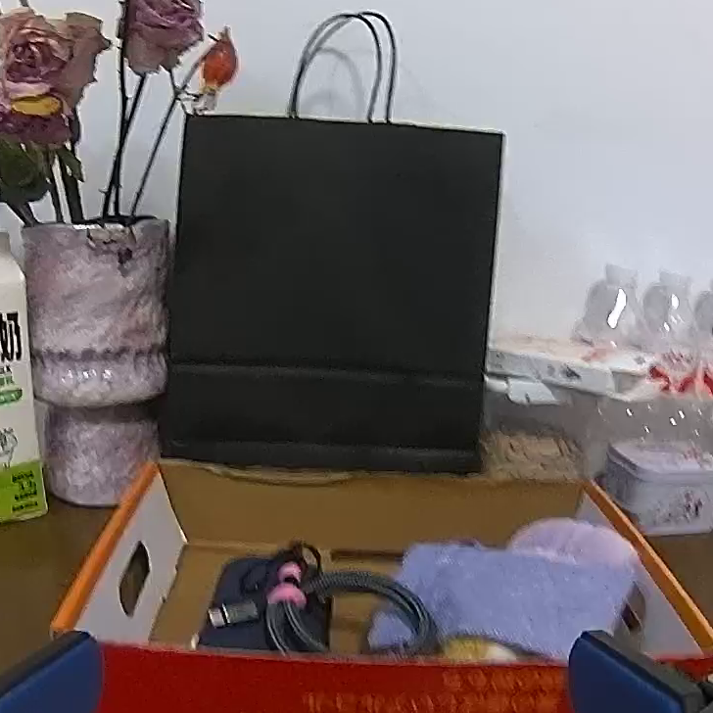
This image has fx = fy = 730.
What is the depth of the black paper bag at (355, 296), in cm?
57.2
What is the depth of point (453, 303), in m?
0.561
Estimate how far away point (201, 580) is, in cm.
50.2
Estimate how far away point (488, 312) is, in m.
0.562
